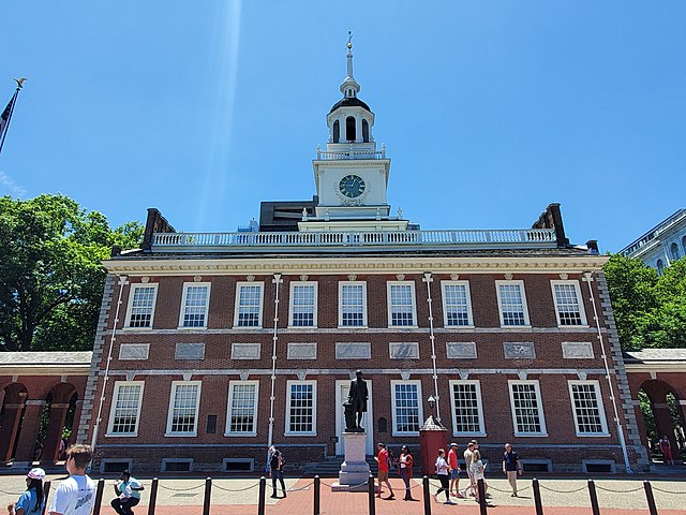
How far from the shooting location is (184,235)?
84.6ft

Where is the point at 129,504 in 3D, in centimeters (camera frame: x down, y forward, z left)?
(463, 927, 401)

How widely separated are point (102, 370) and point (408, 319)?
13532 millimetres

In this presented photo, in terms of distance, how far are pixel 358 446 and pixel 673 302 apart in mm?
27943

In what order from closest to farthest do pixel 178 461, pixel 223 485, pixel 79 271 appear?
pixel 223 485
pixel 178 461
pixel 79 271

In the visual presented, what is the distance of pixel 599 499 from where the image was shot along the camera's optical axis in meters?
14.0

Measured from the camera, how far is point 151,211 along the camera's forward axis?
1017 inches

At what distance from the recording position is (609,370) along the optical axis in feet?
68.6

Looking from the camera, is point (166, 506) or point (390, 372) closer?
point (166, 506)

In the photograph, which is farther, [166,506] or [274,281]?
[274,281]

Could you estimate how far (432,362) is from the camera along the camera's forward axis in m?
21.1

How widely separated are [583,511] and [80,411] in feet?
63.6

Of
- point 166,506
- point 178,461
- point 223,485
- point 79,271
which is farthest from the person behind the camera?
point 79,271

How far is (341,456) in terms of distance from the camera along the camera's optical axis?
779 inches

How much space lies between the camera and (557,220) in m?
25.8

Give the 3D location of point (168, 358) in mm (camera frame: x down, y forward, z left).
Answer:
(4400, 21469, 7566)

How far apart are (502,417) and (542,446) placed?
6.07ft

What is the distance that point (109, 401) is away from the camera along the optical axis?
21.0 metres

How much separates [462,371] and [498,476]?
4290mm

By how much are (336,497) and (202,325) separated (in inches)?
434

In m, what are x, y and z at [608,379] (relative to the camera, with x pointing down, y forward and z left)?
(5.12, 20.78, -11.15)

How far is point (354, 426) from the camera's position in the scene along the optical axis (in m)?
15.4

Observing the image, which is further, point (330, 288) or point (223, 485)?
point (330, 288)
